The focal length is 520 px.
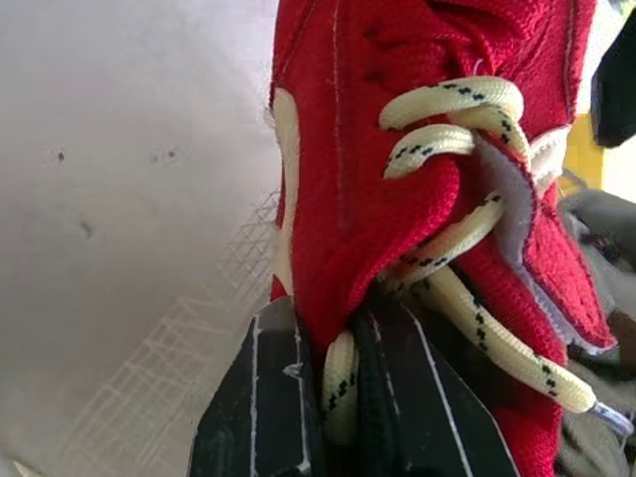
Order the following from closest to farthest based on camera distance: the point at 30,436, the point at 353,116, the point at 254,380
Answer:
1. the point at 254,380
2. the point at 353,116
3. the point at 30,436

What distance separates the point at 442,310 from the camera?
82 millimetres

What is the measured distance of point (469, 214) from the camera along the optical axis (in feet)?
0.265

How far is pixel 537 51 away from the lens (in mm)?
103

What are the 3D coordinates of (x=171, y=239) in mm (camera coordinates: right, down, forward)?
(-79, 1, 277)

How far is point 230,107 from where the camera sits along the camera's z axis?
1.013ft

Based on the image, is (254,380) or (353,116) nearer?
(254,380)

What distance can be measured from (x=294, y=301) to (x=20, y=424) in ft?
0.675

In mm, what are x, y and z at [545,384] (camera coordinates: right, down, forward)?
(33, 22, 79)

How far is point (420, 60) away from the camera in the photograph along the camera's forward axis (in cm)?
8.8

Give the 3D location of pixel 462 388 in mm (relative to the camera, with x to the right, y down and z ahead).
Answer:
(18, 19, 66)

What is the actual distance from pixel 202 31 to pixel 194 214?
10.8cm

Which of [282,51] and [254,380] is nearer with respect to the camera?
[254,380]

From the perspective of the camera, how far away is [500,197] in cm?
8.0

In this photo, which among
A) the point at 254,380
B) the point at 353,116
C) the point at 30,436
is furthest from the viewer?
the point at 30,436

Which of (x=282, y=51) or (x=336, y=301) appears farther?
(x=282, y=51)

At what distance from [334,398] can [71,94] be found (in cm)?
23.8

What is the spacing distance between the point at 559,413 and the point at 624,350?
0.141 meters

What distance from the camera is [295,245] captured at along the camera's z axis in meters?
0.085

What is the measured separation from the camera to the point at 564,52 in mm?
112

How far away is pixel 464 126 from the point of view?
0.082 m

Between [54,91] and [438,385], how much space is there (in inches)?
9.74
